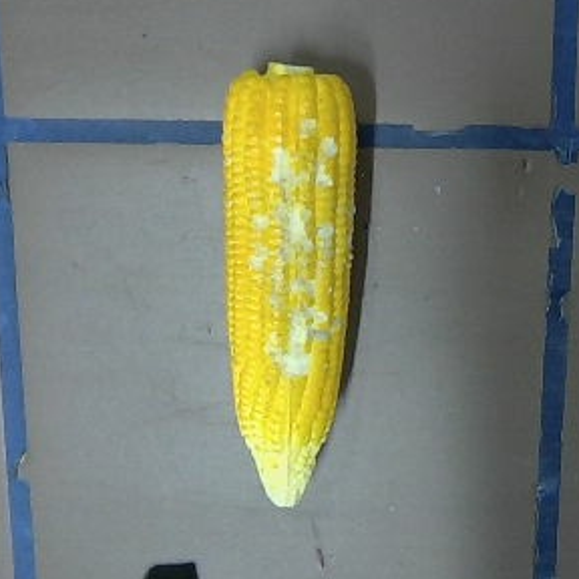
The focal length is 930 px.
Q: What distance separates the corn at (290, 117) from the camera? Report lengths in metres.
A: 0.343 metres
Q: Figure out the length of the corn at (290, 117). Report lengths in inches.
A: 7.1 inches
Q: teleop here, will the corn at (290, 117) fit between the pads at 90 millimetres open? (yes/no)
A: yes
